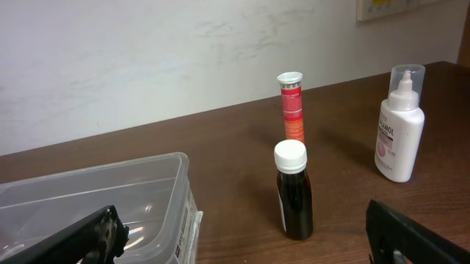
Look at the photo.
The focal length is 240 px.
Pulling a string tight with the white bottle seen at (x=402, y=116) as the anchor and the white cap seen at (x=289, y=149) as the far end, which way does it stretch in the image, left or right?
left
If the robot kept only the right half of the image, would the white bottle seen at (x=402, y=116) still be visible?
yes
